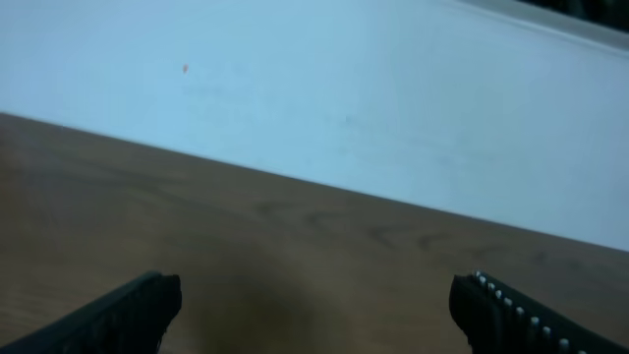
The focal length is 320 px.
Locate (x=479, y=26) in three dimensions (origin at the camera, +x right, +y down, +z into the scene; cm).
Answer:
(23.2, -21.6, 45.2)

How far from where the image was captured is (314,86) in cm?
51.7

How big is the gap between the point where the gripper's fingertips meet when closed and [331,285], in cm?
38.6

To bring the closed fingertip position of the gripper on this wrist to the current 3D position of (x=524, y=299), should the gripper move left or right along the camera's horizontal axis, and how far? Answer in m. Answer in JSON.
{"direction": "right", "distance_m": 0.050}

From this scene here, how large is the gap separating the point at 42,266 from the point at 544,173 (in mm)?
800

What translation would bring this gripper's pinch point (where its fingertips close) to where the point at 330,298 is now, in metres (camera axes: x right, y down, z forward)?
(0.020, 0.134, 0.348)

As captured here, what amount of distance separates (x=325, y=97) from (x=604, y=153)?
0.51 metres

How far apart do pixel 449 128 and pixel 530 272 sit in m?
0.31

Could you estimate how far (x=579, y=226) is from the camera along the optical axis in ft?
2.22

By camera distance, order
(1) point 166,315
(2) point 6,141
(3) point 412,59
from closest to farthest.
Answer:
(1) point 166,315, (3) point 412,59, (2) point 6,141

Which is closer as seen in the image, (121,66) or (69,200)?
(69,200)

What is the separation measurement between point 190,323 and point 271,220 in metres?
0.20

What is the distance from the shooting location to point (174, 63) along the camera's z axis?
0.51 metres

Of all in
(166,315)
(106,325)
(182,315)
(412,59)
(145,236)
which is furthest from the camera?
(412,59)

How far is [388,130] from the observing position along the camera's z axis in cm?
55.9

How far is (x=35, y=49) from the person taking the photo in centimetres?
50.3

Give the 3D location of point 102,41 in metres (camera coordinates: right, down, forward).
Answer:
(-0.333, -0.211, 0.491)

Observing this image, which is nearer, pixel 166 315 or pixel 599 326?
pixel 166 315

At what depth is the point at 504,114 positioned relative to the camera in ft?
1.74

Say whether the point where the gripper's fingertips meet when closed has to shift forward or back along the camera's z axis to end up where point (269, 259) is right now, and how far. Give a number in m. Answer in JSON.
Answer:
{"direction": "forward", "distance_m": 0.374}

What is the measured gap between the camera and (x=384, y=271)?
0.50 metres

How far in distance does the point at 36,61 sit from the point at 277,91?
0.40 m

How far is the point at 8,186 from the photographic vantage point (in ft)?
1.49

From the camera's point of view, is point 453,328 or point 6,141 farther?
point 6,141

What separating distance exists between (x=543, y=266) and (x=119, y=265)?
71.6 cm

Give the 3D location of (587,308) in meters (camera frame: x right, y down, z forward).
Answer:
(0.471, 0.227, 0.551)

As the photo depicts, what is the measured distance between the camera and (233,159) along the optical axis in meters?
0.61
